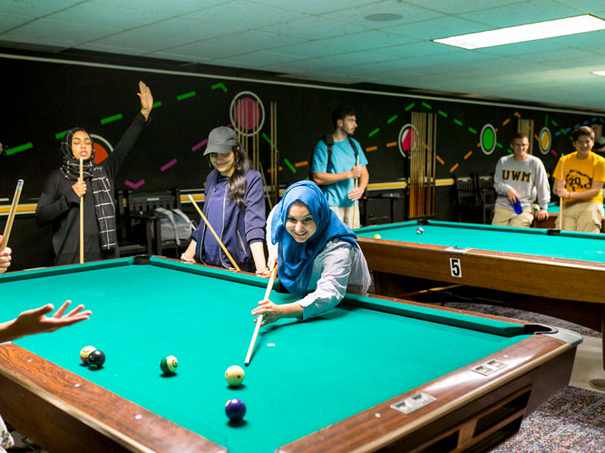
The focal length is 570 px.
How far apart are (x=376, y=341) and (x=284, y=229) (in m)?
0.75

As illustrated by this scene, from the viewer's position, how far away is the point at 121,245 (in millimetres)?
5037

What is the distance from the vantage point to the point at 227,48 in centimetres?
486

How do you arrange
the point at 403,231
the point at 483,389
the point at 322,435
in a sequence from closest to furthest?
the point at 322,435
the point at 483,389
the point at 403,231

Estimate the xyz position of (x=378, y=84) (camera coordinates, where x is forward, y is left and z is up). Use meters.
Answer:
(7.80, -1.04, 1.93)

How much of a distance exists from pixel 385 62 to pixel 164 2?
112 inches

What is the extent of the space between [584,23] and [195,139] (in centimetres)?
390

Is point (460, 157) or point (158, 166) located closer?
point (158, 166)

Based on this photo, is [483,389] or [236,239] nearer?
[483,389]

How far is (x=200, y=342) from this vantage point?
175cm

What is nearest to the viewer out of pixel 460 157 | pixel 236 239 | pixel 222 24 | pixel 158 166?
pixel 236 239

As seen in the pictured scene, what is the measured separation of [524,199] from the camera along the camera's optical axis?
5336mm

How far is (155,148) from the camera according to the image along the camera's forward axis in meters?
5.95

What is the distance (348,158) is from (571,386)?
2.89 metres

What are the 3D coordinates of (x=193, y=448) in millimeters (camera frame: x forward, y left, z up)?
(1010, 192, -393)

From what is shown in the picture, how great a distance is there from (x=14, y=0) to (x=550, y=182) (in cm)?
1039

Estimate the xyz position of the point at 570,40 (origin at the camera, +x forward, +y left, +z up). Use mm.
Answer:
(4548, -2122, 1479)

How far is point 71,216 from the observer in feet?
13.1

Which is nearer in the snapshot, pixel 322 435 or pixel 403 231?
pixel 322 435

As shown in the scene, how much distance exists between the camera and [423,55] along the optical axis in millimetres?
5219

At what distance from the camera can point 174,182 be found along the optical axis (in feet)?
20.2

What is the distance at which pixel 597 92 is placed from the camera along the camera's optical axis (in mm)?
8431

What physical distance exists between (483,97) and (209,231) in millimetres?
7376
